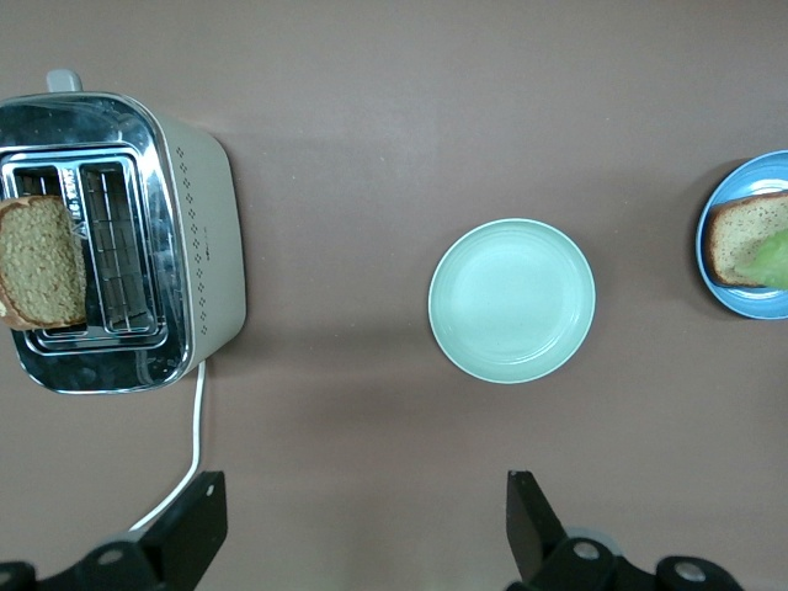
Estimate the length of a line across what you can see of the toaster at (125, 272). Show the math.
Physical size ≈ 24.3 cm
Edges: (109, 94), (136, 390)
Size in pixels = √((136 - 109)² + (390 - 94)²) = 297 px
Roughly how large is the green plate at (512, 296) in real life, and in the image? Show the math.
Physical size ≈ 19.9 cm
Edges: (452, 361), (571, 241)
Size in pixels = √((571 - 452)² + (361 - 241)²) = 169 px
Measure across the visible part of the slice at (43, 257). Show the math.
Physical size ≈ 10.6 cm
Edges: (43, 196), (43, 328)
Size in pixels = 328 - 196 = 132 px
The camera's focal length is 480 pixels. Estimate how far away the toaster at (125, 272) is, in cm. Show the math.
Distance = focal length · physical size / size in pixels = 480 · 24.3 / 297 = 39.3 cm
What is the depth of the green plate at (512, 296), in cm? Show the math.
Distance = focal length · physical size / size in pixels = 480 · 19.9 / 169 = 56.5 cm
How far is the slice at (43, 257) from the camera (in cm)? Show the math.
Distance = focal length · physical size / size in pixels = 480 · 10.6 / 132 = 38.5 cm
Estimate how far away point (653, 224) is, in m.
0.573
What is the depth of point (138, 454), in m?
0.611
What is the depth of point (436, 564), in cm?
64.4
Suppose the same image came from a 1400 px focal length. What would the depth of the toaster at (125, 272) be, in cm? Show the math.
Distance = focal length · physical size / size in pixels = 1400 · 24.3 / 297 = 114.5 cm
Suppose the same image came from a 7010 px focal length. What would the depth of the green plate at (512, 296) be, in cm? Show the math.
Distance = focal length · physical size / size in pixels = 7010 · 19.9 / 169 = 825.4 cm
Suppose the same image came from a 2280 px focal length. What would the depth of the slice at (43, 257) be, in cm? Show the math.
Distance = focal length · physical size / size in pixels = 2280 · 10.6 / 132 = 183.1 cm
